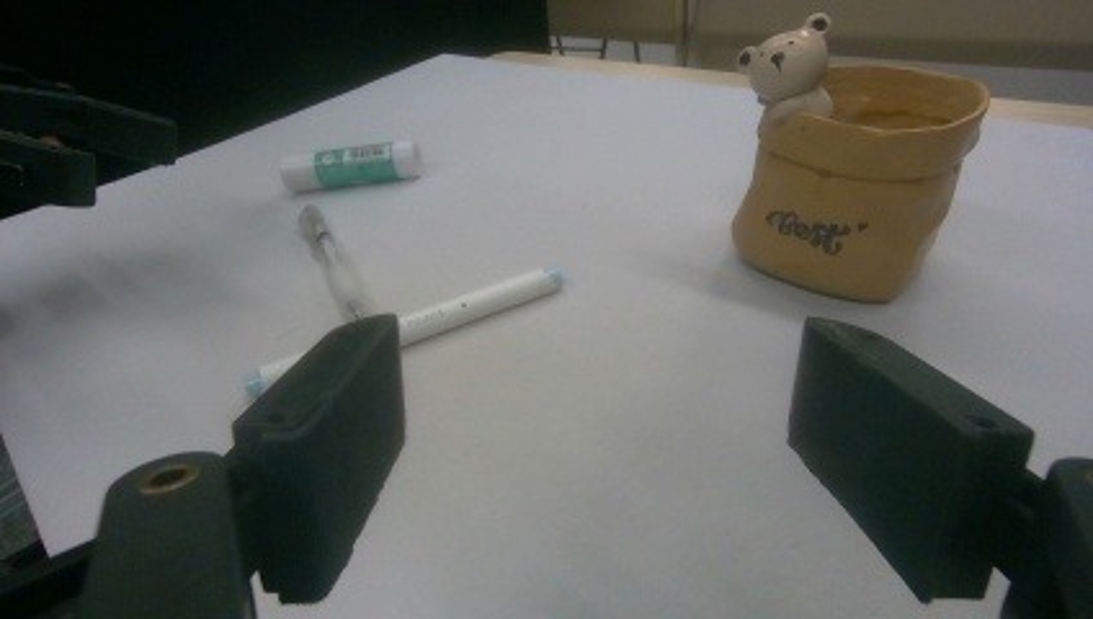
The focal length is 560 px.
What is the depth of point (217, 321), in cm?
29.0
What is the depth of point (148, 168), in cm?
50.6
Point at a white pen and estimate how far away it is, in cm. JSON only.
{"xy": [439, 318], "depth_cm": 25.2}
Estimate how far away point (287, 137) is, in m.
0.500
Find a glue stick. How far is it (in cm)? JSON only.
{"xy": [380, 161], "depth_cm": 38.6}
